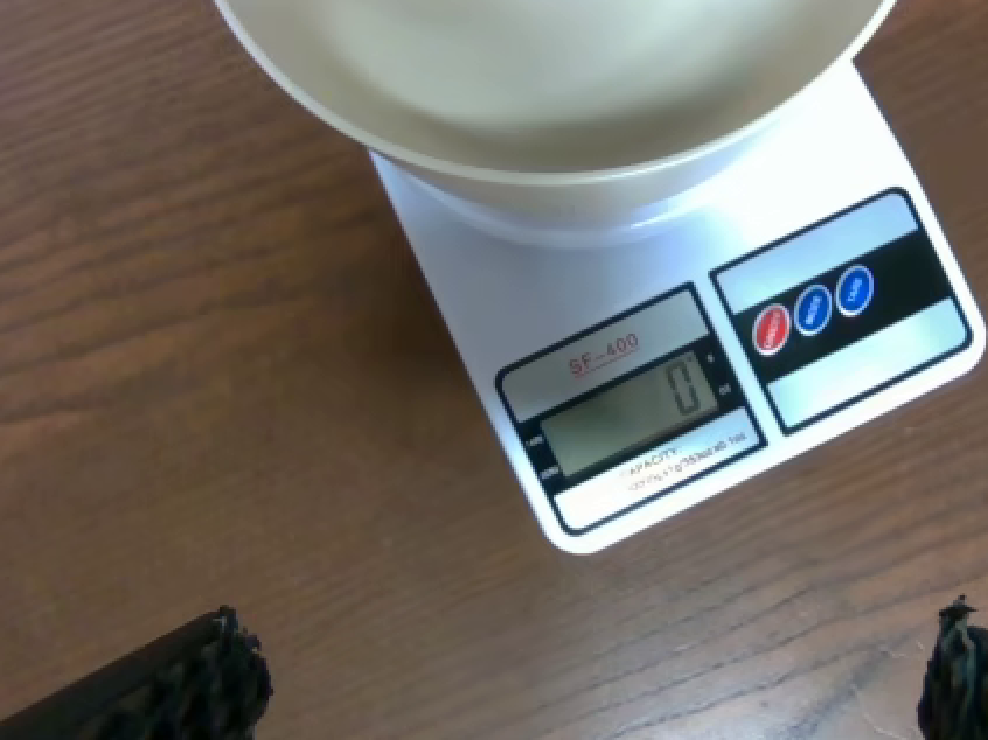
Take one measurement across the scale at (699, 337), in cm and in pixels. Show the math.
Physical size ≈ 15.1 cm
Edge pixels: (465, 365), (907, 165)
Size in pixels = √((907 - 465)² + (365 - 165)²) = 485 px
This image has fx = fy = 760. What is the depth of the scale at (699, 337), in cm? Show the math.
Distance from the camera = focal length · physical size / size in pixels = 760 · 15.1 / 485 = 23.7 cm
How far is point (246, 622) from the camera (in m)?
0.244
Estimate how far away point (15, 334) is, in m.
0.257
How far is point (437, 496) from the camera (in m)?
0.248
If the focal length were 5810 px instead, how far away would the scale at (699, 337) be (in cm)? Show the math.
Distance from the camera = focal length · physical size / size in pixels = 5810 · 15.1 / 485 = 180.9 cm
